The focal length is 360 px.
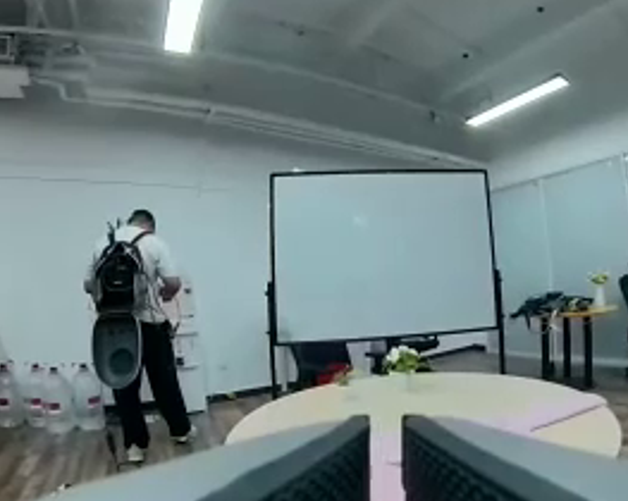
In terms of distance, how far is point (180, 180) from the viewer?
3.59 metres

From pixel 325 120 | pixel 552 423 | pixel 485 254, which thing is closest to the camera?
pixel 552 423

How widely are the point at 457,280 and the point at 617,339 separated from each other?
281.8cm

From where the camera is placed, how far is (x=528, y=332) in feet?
13.47

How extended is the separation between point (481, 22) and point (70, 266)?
464.5 centimetres

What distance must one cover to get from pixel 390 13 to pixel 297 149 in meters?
1.82

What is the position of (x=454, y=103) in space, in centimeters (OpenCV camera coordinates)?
(189.6, -205.0, 448.2)

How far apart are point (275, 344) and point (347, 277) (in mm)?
503

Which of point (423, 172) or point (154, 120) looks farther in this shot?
point (154, 120)

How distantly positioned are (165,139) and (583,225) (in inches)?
184.93

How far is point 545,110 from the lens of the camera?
386.2cm

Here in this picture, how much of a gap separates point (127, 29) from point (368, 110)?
9.618 ft

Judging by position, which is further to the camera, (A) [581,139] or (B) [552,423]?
(A) [581,139]

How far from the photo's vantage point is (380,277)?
1.82 meters

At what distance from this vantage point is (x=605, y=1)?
212.9cm

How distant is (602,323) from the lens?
3128 mm

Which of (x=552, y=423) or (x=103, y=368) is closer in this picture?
(x=552, y=423)

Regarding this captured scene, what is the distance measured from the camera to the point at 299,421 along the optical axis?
97.2 cm

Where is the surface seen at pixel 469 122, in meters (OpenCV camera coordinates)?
(1.685, -1.431, 3.593)

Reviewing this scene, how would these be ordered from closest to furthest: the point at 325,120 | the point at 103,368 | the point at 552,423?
the point at 552,423 → the point at 103,368 → the point at 325,120

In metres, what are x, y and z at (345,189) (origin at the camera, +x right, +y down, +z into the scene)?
(0.159, -0.321, 1.871)

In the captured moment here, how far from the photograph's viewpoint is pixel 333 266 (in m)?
1.84

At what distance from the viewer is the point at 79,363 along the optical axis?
2949mm
